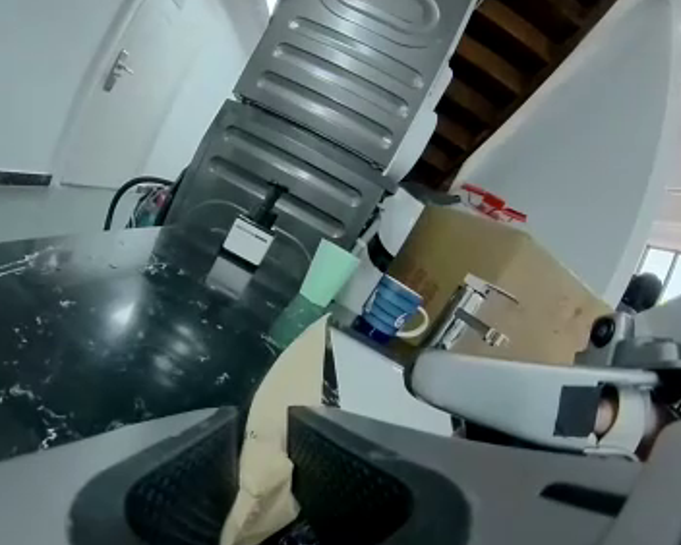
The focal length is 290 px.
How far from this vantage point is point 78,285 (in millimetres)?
145

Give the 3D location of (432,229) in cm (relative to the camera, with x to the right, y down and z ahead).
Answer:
(27.8, -12.9, 88.6)

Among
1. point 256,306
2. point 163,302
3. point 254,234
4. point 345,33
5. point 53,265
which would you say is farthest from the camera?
point 345,33

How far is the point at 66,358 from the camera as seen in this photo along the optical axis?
9.8 centimetres

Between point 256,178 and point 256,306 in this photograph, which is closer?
point 256,306

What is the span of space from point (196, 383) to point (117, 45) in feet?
7.885

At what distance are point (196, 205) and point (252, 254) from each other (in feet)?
1.391

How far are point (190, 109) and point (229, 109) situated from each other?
2.599 meters

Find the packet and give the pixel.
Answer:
[279, 424]

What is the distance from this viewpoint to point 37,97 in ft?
3.074

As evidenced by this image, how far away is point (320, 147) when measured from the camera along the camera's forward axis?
28.22 inches

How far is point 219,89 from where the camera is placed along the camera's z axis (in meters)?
2.865

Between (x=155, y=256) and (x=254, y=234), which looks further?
(x=254, y=234)

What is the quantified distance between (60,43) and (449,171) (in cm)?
279.0

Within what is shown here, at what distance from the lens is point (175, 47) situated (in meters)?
1.824

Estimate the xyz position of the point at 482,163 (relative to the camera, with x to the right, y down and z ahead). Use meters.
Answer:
(1.077, -0.791, 2.088)

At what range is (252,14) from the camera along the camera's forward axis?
2.430 meters

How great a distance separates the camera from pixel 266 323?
0.930ft
